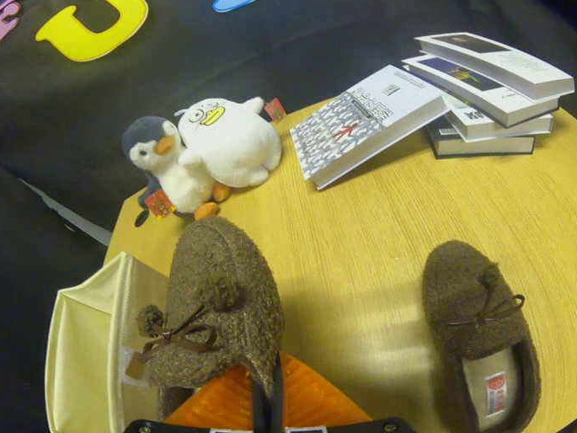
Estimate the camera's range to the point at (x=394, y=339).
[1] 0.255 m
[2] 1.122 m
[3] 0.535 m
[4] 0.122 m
1
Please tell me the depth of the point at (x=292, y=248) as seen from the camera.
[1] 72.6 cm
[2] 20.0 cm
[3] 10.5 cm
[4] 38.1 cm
4
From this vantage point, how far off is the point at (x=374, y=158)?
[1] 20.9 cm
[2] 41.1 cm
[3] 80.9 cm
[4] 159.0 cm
2
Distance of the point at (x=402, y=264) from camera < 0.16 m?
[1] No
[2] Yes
1
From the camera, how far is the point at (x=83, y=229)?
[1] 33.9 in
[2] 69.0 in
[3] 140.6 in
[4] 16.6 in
1
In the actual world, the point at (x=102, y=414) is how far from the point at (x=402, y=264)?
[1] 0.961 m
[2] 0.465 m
2
